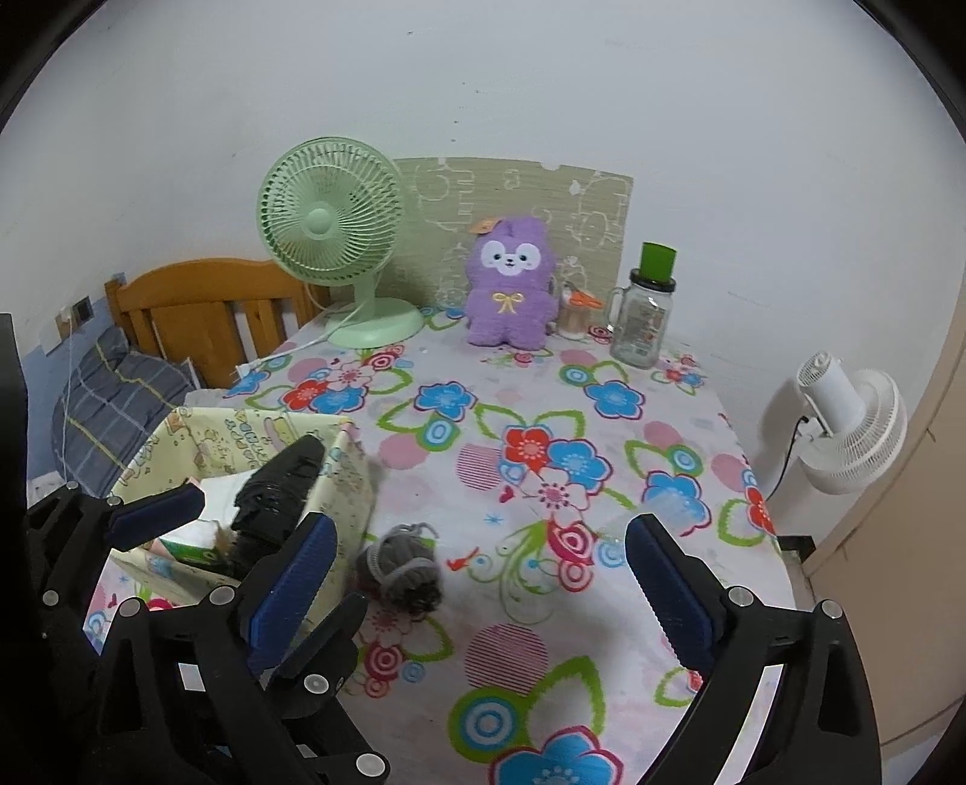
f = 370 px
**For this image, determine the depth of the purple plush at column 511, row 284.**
52.2 cm.

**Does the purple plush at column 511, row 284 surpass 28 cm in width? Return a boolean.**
False

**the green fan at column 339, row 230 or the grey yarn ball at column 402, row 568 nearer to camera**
The grey yarn ball.

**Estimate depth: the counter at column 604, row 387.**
48.7 cm.

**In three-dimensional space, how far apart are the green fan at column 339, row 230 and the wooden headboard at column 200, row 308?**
62.7 cm.

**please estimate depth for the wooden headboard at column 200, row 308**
72.4 cm.

